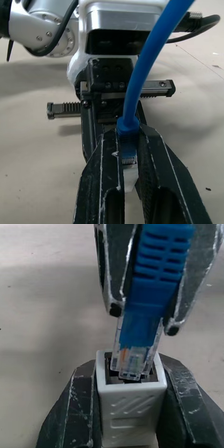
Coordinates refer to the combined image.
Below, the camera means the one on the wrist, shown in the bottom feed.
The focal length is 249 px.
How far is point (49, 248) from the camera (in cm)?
19.6
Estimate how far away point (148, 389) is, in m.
0.072
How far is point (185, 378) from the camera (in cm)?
7.5
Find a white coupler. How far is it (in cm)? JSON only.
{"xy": [129, 410], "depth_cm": 7.8}
